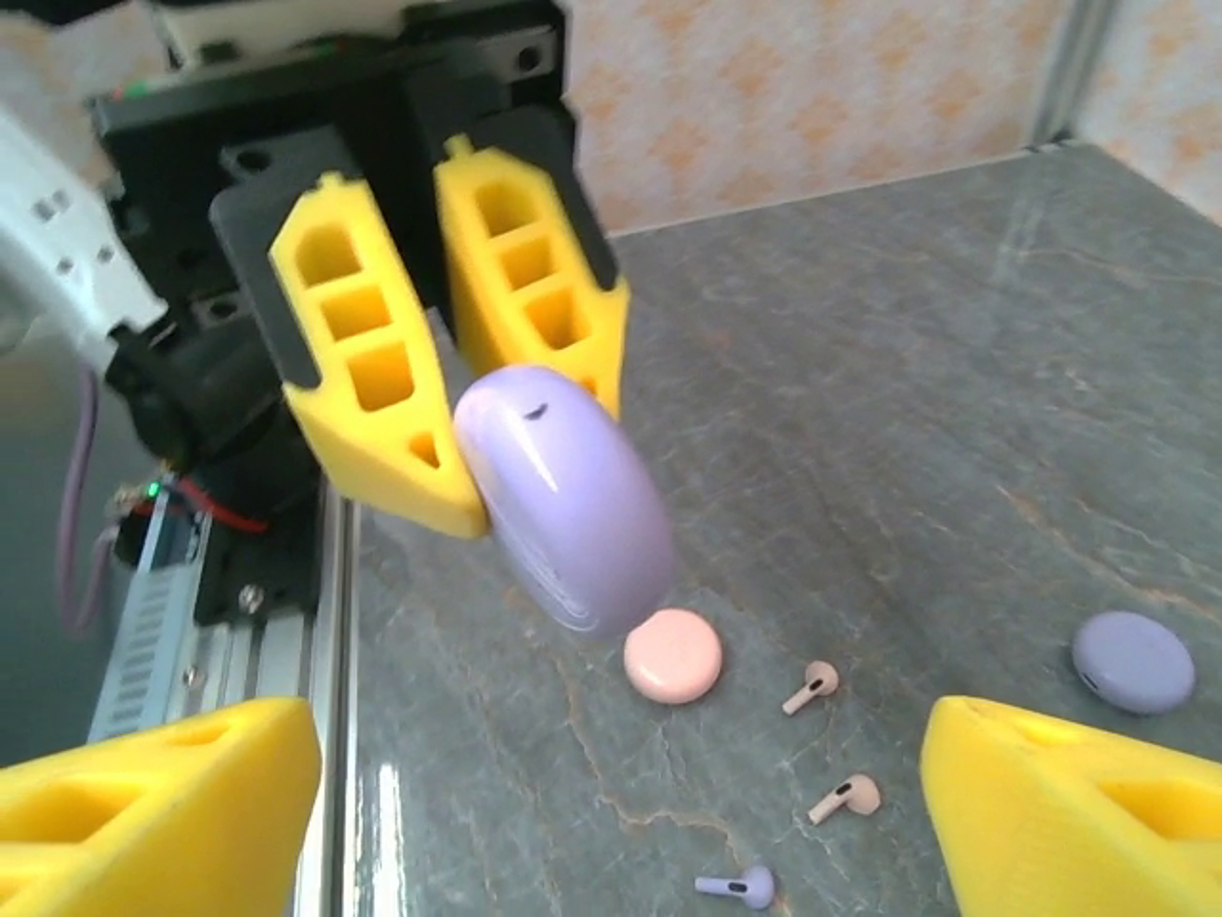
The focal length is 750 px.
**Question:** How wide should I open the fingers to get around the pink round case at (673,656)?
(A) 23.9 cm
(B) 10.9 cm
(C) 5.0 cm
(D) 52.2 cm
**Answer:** C

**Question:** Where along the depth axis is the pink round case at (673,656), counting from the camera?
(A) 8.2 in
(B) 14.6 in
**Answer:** B

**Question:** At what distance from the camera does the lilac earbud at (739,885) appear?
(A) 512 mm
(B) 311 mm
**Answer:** B

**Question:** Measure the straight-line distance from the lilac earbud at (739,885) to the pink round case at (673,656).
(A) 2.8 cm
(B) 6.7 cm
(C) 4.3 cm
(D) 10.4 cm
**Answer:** D

